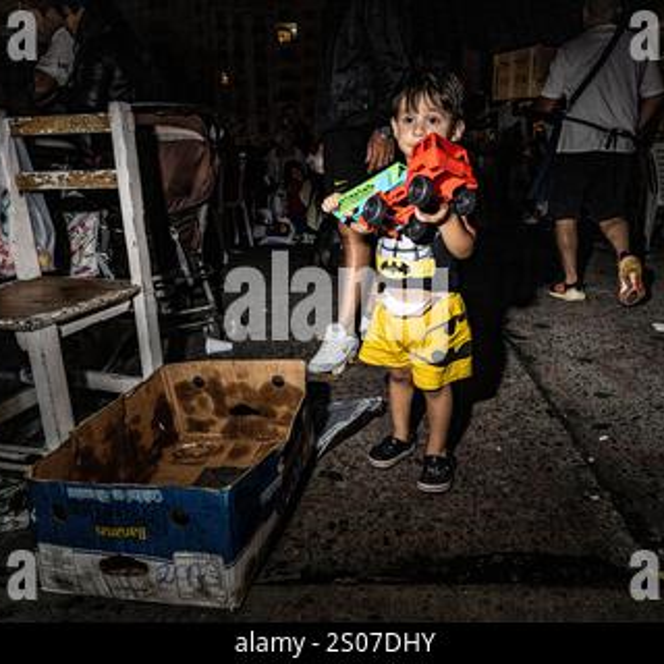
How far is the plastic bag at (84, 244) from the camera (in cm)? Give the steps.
Endpoints: (82, 211), (82, 277)
Actual size ≈ 31.2 cm
Size in pixels = 277 − 211 = 66 px
Focal length ≈ 550 px
Distance = focal length × actual size ÷ size in pixels = 550 × 31.2 ÷ 66 = 260.0 cm
